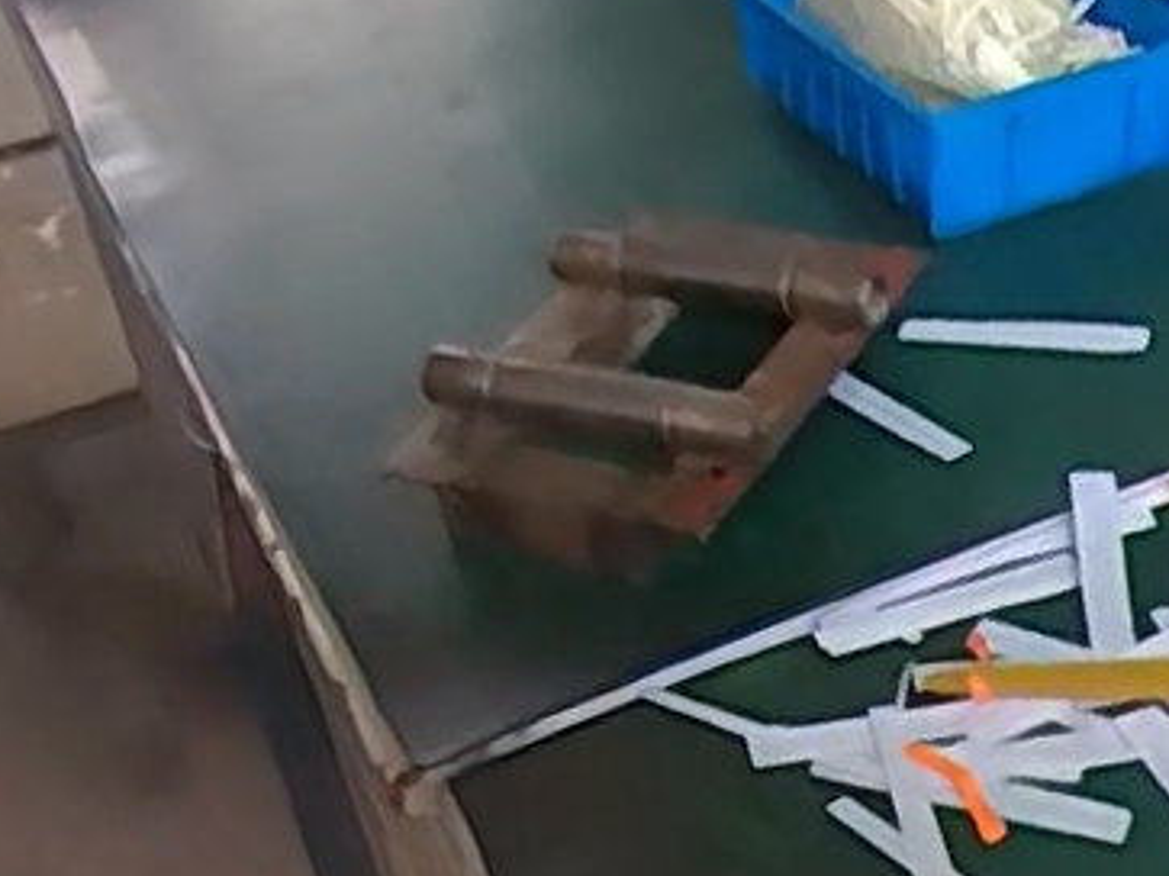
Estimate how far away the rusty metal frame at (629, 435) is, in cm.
69.2
